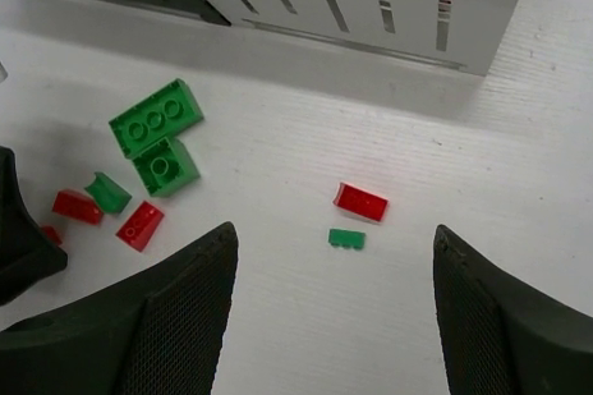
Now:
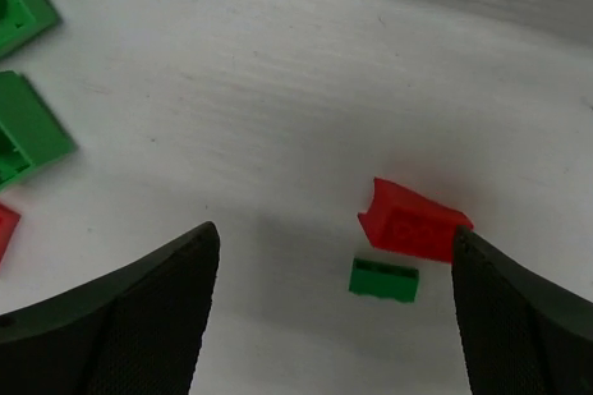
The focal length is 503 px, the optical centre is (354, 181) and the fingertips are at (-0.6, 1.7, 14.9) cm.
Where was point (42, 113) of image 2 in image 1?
[189, 157]
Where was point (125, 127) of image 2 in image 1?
[224, 165]
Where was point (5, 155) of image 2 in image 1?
[171, 173]
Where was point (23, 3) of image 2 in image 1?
[190, 110]
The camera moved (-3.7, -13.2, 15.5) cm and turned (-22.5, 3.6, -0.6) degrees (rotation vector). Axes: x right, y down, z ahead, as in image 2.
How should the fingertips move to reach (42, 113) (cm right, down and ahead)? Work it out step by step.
In image 1: (189, 157)
Lens distortion: small
With the camera's turn undone = (189, 157) rotated by (22.5, -3.6, 0.6) degrees = (134, -62)
Shift in y = -62 - 113 = -175 px
Pixels from centre = -62 - 181 = -243 px
Depth = (focal length * move down - pixels from centre * move ahead) / shift = (503 * (-13.2) - (-243) * 15.5) / (-175) = (-6639.6 - (-3766.5)) / (-175) = -2873.1 / (-175) = 16.4 cm
Right of the camera ≈ -10.3 cm
Down from the camera ≈ -2.3 cm
Offset = (right, down, depth) - fingertips = (-10.3, -2.3, 16.4) - (-0.6, 1.7, 14.9) = (-9.7, -4.0, 1.5) cm
Would closing now pinch that exact spot? no
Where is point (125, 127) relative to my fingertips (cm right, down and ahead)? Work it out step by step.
In image 1: (224, 165)
Lens distortion: small
With the camera's turn undone = (224, 165) rotated by (22.5, -3.6, 0.6) degrees = (176, -51)
Shift in y = -51 - 127 = -178 px
Pixels from centre = -51 - 181 = -232 px
Depth = (focal length * move down - pixels from centre * move ahead) / shift = (503 * (-13.2) - (-232) * 15.5) / (-178) = (-6639.6 - (-3596)) / (-178) = -3043.6 / (-178) = 17.1 cm
Right of the camera = (x - centre x) * depth / focal length = (125 - 354) * 17.1 / 503 = -7.8 cm
Down from the camera = (y - centre y) * depth / focal length = (127 - 181) * 17.1 / 503 = -1.8 cm
Offset = (right, down, depth) - fingertips = (-7.8, -1.8, 17.1) - (-0.6, 1.7, 14.9) = (-7.2, -3.5, 2.2) cm
Would closing now pinch that exact spot? no
